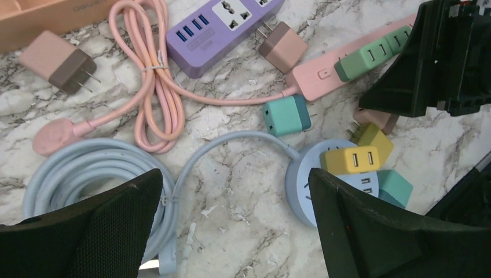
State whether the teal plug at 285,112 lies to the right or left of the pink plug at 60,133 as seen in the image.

right

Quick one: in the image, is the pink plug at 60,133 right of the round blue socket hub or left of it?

left

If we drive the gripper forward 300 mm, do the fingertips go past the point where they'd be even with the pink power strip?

yes

